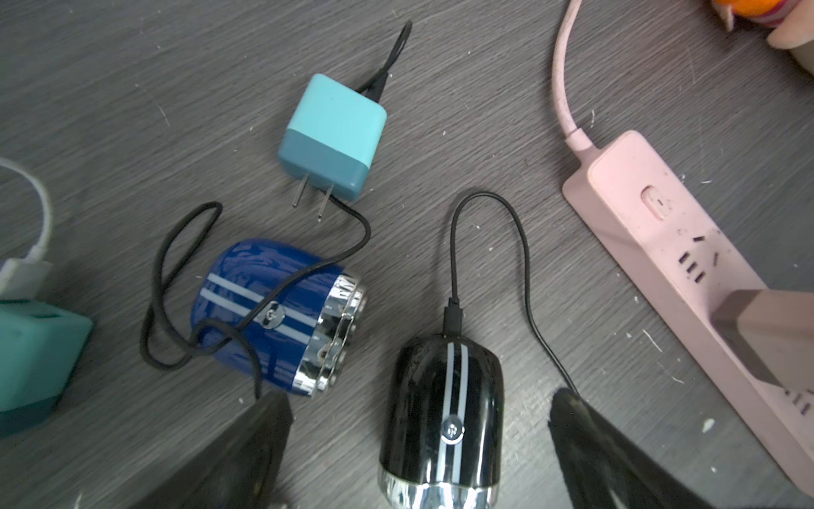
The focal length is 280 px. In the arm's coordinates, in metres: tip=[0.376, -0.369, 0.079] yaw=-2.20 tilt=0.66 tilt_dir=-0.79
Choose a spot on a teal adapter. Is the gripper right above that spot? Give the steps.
Teal adapter: pixel (329, 141)
Going straight down, the gripper lands at: (405, 380)
Error right in the image: about -0.037 m
Error up in the image: about 0.100 m
Image right, in the arm's axes = (cos(yaw), sin(yaw)) = (cos(-2.20), sin(-2.20)) = (-0.589, -0.808)
Image up, in the arm's axes = (-sin(yaw), cos(yaw)) = (0.808, -0.589)
Move = error right * image right + error up * image up = -0.037 * (-0.589, -0.808) + 0.100 * (0.808, -0.589) = (0.103, -0.029) m
New position = tip + move = (0.376, -0.369) + (0.103, -0.029) = (0.479, -0.398) m
Distance to move = sqrt(0.103^2 + (-0.029)^2) = 0.107 m
Lined up (within 0.02 m)? 0.107 >= 0.02, so no
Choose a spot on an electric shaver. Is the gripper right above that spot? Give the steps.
Electric shaver: pixel (444, 410)
Going straight down, the gripper lands at: (405, 380)
Error right in the image: about 0.015 m
Error up in the image: about -0.011 m
Image right, in the arm's axes = (cos(yaw), sin(yaw)) = (cos(-2.20), sin(-2.20)) = (-0.589, -0.808)
Image up, in the arm's axes = (-sin(yaw), cos(yaw)) = (0.808, -0.589)
Move = error right * image right + error up * image up = 0.015 * (-0.589, -0.808) + (-0.011) * (0.808, -0.589) = (-0.018, -0.006) m
New position = tip + move = (0.376, -0.369) + (-0.018, -0.006) = (0.358, -0.375) m
Distance to move = sqrt((-0.018)^2 + (-0.006)^2) = 0.019 m
Lined up (within 0.02 m)? 0.019 < 0.02, so yes
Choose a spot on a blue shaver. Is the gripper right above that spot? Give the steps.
Blue shaver: pixel (282, 312)
Going straight down, the gripper lands at: (405, 380)
Error right in the image: about -0.052 m
Error up in the image: about 0.028 m
Image right, in the arm's axes = (cos(yaw), sin(yaw)) = (cos(-2.20), sin(-2.20)) = (-0.589, -0.808)
Image up, in the arm's axes = (-sin(yaw), cos(yaw)) = (0.808, -0.589)
Move = error right * image right + error up * image up = -0.052 * (-0.589, -0.808) + 0.028 * (0.808, -0.589) = (0.053, 0.026) m
New position = tip + move = (0.376, -0.369) + (0.053, 0.026) = (0.429, -0.343) m
Distance to move = sqrt(0.053^2 + 0.026^2) = 0.059 m
Lined up (within 0.02 m)? 0.059 >= 0.02, so no
